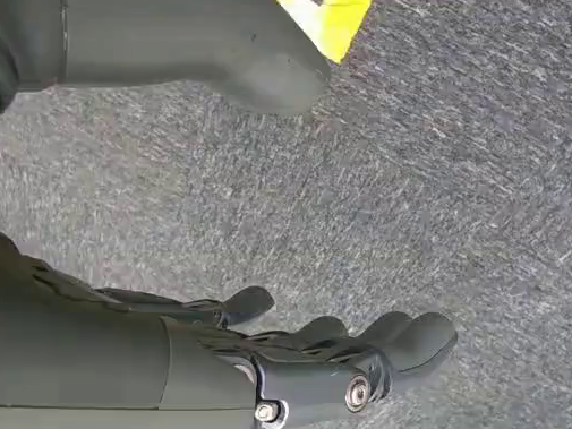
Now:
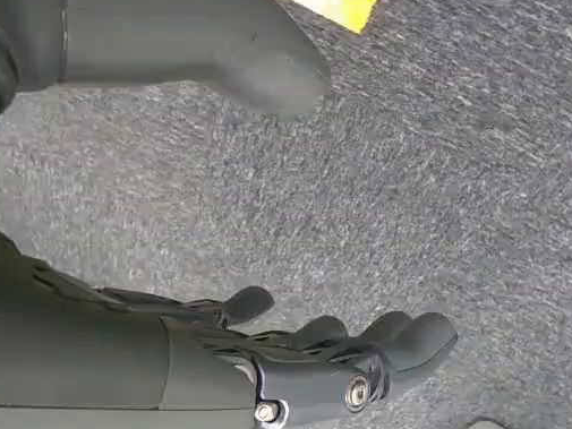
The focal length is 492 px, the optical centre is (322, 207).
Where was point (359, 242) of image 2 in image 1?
[334, 265]
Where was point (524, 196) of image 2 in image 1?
[495, 226]
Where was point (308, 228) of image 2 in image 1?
[284, 248]
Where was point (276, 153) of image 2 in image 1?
[255, 174]
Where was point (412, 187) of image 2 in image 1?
[387, 213]
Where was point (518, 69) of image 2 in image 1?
[490, 105]
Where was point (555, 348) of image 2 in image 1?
[522, 375]
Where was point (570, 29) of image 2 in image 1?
[539, 70]
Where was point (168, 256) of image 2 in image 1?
[144, 270]
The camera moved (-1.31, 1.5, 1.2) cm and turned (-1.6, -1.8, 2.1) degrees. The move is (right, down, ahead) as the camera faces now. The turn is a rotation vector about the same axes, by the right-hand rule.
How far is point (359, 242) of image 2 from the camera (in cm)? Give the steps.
Match in image 1: (334, 265)
Lens distortion: small
With the camera's turn undone = (334, 265) rotated by (1.6, 1.8, -2.1) degrees = (351, 250)
Disparity in x = 351 - 359 = -8 px, too small to triangulate
Depth by eye ≈ 85.3 cm
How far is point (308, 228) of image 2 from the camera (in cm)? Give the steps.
Match in image 1: (284, 248)
Lens distortion: small
With the camera's turn undone = (284, 248) rotated by (1.6, 1.8, -2.1) degrees = (301, 235)
Disparity in x = 301 - 308 = -7 px, too small to triangulate
Depth by eye ≈ 88.3 cm
